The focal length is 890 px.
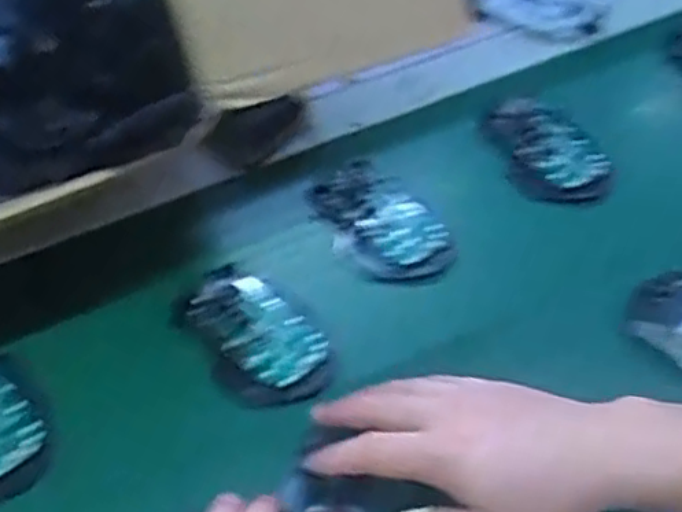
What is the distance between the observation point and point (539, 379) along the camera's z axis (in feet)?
1.958

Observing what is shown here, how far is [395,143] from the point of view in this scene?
705 mm

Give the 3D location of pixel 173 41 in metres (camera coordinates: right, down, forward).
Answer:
(-0.096, -0.123, 0.520)

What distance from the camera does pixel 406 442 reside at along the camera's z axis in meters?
0.461

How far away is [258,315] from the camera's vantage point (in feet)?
1.900

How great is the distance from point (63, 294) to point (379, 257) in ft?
0.729

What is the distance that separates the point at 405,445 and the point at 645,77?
1.335 ft

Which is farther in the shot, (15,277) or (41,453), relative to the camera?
(15,277)

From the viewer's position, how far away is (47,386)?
55.9cm

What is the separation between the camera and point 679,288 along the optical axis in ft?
1.814

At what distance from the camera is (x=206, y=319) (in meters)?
0.571

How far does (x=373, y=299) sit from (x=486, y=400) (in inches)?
5.95

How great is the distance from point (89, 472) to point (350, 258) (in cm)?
21.5

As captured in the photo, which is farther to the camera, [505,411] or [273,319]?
[273,319]

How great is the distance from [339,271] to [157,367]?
13.8cm

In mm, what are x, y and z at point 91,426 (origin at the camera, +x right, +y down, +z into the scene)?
(-149, 102, 542)

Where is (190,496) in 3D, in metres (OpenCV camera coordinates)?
(-0.088, 0.140, 0.527)

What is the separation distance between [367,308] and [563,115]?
0.764 ft

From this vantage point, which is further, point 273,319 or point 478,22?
point 478,22

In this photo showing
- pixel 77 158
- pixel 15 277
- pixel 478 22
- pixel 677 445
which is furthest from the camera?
pixel 478 22

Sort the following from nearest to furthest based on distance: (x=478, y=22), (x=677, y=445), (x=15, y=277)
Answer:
(x=677, y=445) → (x=15, y=277) → (x=478, y=22)

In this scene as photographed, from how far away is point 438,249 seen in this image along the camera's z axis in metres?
0.619

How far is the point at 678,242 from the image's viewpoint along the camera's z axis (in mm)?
612
